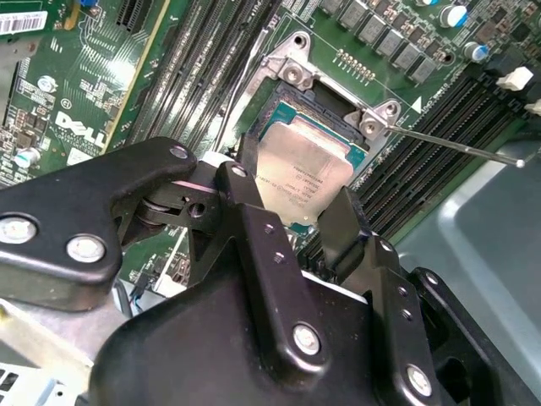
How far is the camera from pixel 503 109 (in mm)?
163

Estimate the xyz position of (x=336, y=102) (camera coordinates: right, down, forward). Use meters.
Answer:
(0.033, -0.048, 0.164)

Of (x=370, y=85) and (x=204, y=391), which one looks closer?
(x=204, y=391)

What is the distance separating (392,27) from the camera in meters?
0.15

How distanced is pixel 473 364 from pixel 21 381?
25.5 cm

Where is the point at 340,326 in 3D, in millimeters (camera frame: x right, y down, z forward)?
(17, 29, 78)

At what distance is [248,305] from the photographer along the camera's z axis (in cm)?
7.0

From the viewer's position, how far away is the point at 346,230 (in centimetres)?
13.4

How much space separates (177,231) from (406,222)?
0.14 meters

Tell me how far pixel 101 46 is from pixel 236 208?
0.390ft

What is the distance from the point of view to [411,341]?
76 millimetres

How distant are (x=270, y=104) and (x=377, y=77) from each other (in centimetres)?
5.2

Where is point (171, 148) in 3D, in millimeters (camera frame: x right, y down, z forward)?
(-30, -16, 104)

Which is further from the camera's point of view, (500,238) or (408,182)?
(408,182)

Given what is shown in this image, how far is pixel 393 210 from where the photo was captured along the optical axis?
195 millimetres

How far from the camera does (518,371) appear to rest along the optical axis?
0.403 feet

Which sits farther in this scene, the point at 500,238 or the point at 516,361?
the point at 500,238

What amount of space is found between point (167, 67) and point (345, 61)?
0.08 meters

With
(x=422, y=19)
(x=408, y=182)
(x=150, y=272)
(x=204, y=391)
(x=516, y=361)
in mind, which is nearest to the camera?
(x=204, y=391)

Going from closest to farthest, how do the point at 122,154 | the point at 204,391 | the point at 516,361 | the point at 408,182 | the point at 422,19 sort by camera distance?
1. the point at 204,391
2. the point at 122,154
3. the point at 516,361
4. the point at 422,19
5. the point at 408,182

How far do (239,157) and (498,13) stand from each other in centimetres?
12.9

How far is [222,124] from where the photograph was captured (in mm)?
170

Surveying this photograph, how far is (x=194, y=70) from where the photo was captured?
156mm
